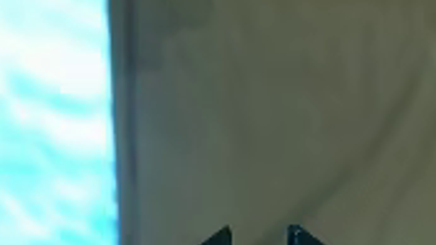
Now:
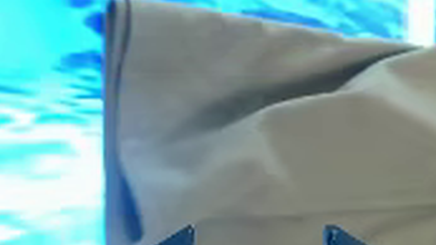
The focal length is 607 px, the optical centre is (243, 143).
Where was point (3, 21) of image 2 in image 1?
out of view
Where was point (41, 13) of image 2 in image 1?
out of view
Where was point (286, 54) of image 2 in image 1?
out of view
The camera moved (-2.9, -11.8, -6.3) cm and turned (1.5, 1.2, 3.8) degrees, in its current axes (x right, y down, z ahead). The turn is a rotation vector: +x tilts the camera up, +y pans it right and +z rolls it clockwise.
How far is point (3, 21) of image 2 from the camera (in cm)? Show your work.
Match in image 1: out of view, so can't triangulate
Depth ≈ 32.9 cm
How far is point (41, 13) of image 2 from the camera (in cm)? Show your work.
Match in image 1: out of view, so can't triangulate
Depth ≈ 34.2 cm
